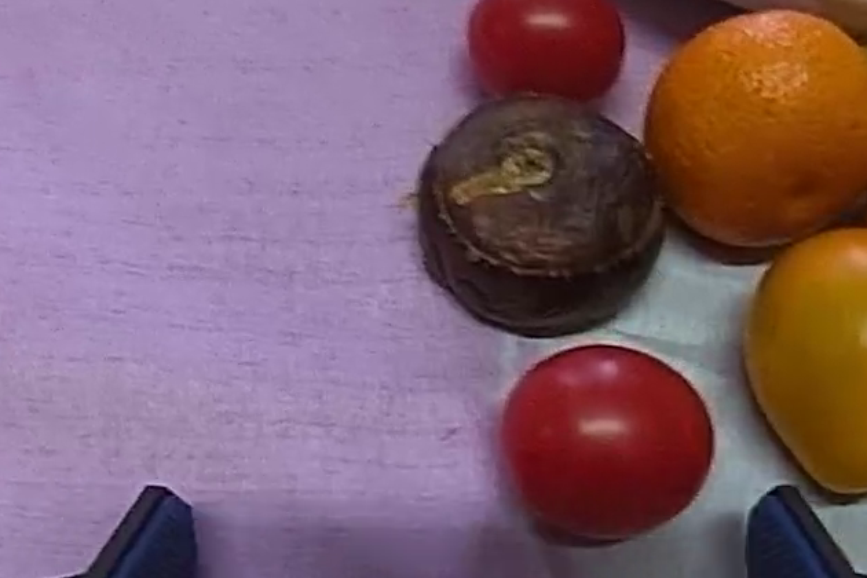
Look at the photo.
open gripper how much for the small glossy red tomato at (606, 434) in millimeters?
28

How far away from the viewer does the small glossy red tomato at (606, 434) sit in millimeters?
109

